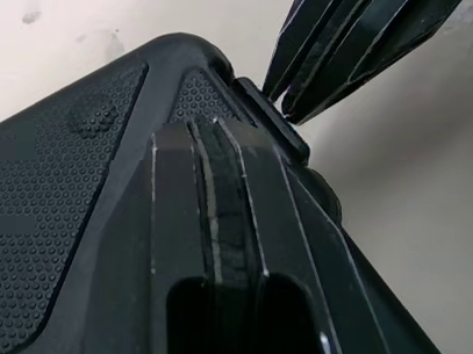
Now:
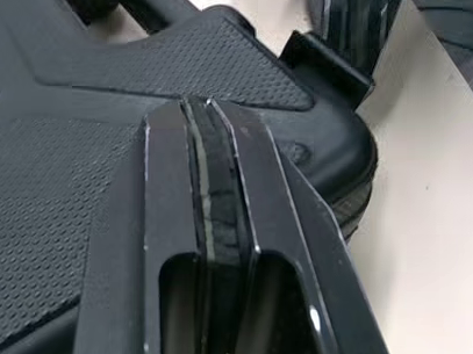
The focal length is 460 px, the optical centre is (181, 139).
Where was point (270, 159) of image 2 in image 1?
on the gripper
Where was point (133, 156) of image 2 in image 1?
on the gripper
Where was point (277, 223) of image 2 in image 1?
on the gripper
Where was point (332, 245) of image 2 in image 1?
on the gripper
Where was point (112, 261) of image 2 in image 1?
on the gripper
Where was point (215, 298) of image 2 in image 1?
on the gripper
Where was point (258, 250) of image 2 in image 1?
on the gripper
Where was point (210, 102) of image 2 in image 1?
on the gripper
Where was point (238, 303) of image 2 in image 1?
on the gripper
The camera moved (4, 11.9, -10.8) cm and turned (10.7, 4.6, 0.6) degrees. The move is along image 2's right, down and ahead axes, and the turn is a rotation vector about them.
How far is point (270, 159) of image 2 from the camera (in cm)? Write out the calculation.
In image 1: it moves with the camera, so can't triangulate
Depth by eye ≈ 7.0 cm
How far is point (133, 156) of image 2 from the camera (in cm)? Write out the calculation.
In image 1: it moves with the camera, so can't triangulate
Depth by eye ≈ 7.2 cm
